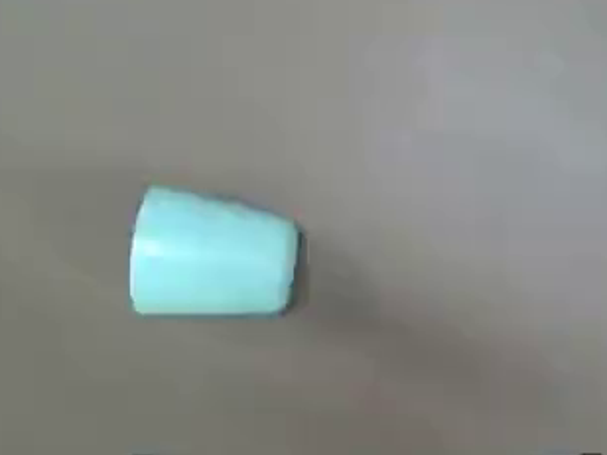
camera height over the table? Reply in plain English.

The camera is 473 millimeters above the table.

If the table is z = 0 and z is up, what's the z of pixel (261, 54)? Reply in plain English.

Relative to the table, the height of pixel (261, 54) is 0 millimeters.

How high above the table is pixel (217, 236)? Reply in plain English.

Pixel (217, 236) is 55 millimeters above the table.

